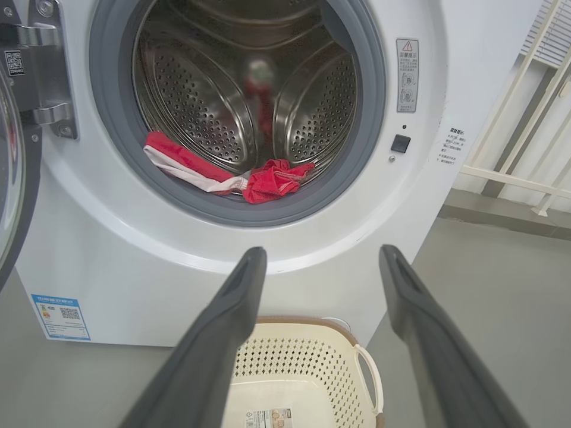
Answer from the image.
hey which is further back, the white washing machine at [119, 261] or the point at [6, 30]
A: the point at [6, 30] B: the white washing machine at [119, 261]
B

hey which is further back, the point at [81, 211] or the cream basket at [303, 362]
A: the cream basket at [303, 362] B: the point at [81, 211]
A

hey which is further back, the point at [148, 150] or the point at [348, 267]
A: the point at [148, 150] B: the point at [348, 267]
B

